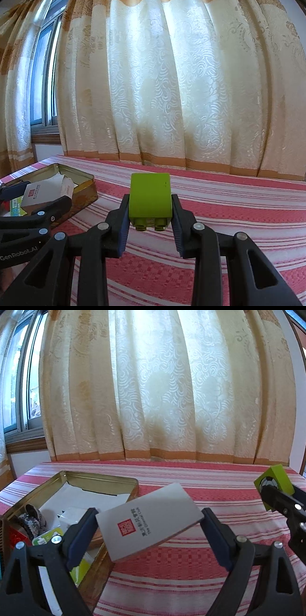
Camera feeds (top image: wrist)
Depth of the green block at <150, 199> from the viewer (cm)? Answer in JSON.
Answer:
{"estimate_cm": 10.4}
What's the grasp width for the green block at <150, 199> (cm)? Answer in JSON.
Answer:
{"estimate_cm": 3.2}
